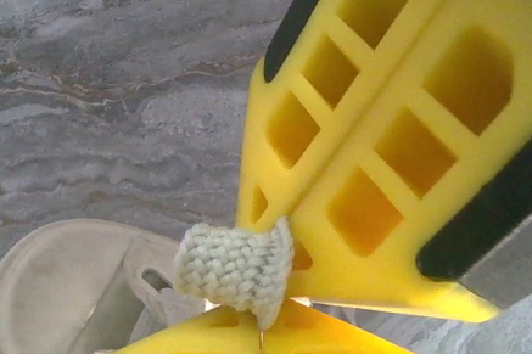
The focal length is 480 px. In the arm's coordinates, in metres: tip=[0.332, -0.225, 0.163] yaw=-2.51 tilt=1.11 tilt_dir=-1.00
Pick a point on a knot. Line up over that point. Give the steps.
Knot: pixel (236, 268)
Spot straight below the gripper: (261, 327)
Offset right in the picture: about -0.007 m
Offset up in the picture: about 0.001 m
Picture right, in the arm's axes = (cos(yaw), sin(yaw)) = (cos(-2.51), sin(-2.51)) = (-0.807, -0.590)
Picture up, in the arm's axes = (-sin(yaw), cos(yaw)) = (0.590, -0.807)
Move = offset right * picture right + offset up * picture up = -0.007 * (-0.807, -0.590) + 0.001 * (0.590, -0.807) = (0.006, 0.003) m
New position = tip + move = (0.332, -0.225) + (0.006, 0.003) = (0.338, -0.222) m
Distance to move = sqrt(0.006^2 + 0.003^2) = 0.007 m
Already lined up (within 0.02 m)? 0.007 < 0.02, so yes
